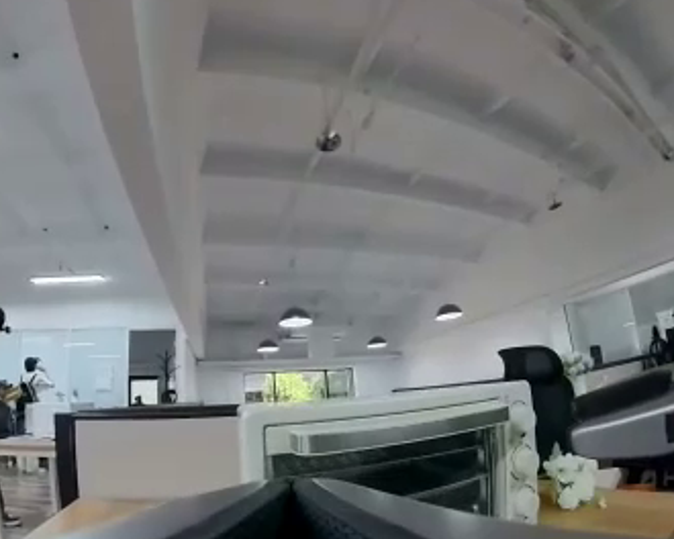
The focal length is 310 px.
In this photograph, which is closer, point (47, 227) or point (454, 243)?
point (47, 227)

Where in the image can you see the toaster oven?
(391, 452)

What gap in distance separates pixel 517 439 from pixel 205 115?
127.74 inches

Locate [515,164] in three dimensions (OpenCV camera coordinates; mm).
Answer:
(2325, -1418, 3869)

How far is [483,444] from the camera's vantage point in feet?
1.244

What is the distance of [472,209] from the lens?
451.4 cm

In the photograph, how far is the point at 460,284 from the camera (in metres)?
6.280

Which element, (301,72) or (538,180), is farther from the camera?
(538,180)

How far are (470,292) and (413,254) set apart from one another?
5.473ft

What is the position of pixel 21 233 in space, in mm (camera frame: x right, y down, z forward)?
(-4512, -774, 3192)

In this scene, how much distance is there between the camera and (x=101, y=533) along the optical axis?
0.145 ft

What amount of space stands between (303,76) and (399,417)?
2719mm

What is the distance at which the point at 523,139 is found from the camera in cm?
330.8

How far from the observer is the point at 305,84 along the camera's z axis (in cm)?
260.6

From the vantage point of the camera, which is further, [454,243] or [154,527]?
[454,243]

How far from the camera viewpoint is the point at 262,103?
2.722 m

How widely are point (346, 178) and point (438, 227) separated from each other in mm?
1985

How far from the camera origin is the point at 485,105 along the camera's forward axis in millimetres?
2955
